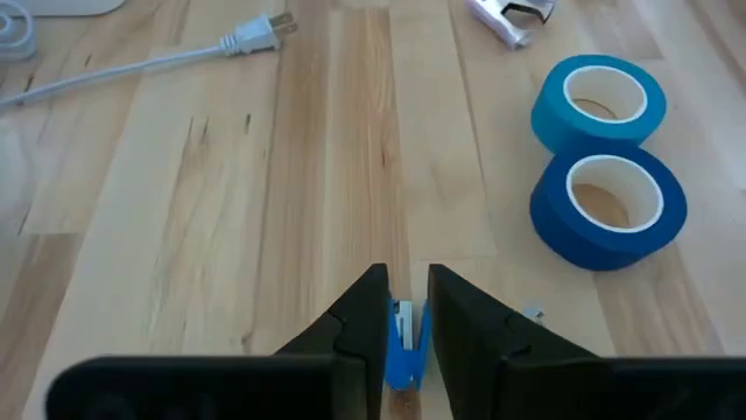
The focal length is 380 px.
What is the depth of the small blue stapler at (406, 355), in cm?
16.0
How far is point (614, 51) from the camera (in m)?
0.250
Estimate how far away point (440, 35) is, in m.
0.265
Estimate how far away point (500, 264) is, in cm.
18.6
